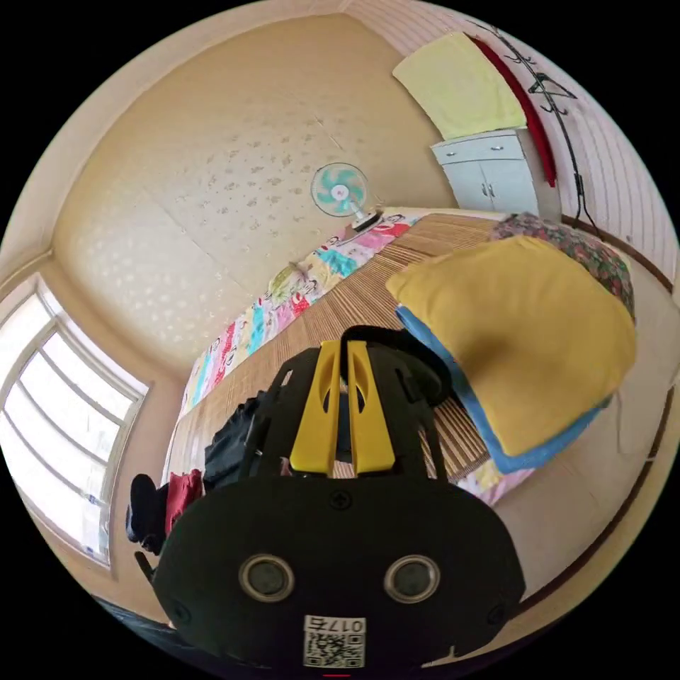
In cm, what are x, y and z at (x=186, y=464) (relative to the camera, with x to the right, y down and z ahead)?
(-79.8, 61.0, 74.2)

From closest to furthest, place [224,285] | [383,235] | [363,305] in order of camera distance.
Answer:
[363,305], [383,235], [224,285]

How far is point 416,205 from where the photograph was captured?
1419mm

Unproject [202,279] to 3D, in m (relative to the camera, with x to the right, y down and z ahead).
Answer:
(-1.140, -0.560, 1.369)

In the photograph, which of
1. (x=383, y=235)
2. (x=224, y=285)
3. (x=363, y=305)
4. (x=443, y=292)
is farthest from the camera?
(x=224, y=285)

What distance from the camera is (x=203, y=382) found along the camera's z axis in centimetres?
124.5

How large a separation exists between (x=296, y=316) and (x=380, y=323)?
0.514 m

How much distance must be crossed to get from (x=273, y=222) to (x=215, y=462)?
1.561 meters

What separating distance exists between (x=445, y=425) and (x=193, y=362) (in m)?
2.243

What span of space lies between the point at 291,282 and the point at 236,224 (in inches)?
27.11

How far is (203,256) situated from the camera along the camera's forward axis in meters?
1.273

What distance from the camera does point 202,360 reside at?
1.585 m

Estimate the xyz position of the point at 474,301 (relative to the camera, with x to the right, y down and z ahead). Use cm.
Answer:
(17.3, -5.8, 21.7)

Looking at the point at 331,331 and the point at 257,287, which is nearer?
the point at 331,331

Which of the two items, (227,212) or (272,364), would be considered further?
(227,212)

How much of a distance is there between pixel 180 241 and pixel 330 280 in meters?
1.327

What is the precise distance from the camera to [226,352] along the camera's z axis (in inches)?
51.38

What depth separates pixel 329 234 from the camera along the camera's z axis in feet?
4.803

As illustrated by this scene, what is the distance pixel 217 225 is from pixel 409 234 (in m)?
1.375

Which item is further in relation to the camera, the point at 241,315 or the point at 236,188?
the point at 241,315

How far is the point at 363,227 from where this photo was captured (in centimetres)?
119.1

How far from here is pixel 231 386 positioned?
926mm

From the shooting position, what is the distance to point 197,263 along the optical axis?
128.3 centimetres
